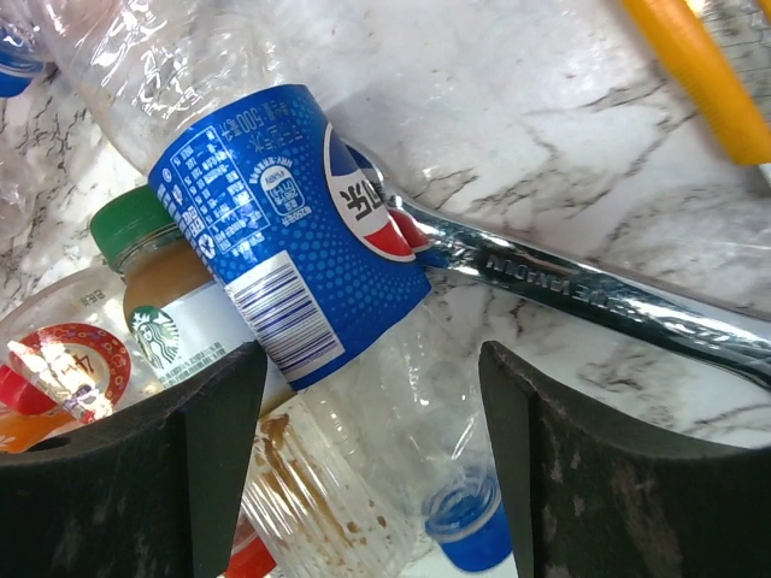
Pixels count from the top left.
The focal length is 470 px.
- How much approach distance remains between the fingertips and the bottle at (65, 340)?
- 1.5 cm
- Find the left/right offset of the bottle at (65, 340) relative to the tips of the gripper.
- Left 11.1 cm
